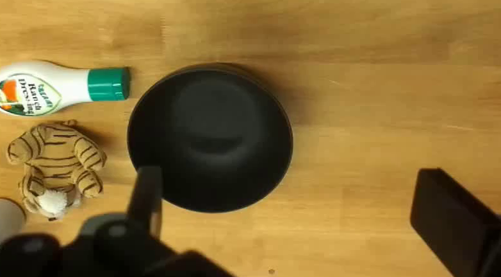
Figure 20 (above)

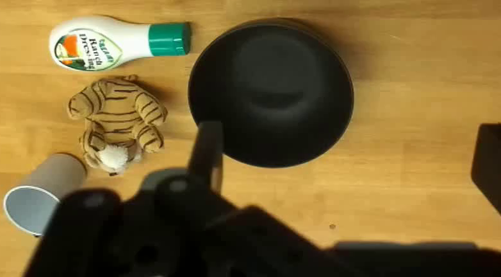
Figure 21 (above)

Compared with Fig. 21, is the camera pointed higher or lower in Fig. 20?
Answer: higher
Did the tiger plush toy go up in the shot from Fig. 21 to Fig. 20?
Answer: no
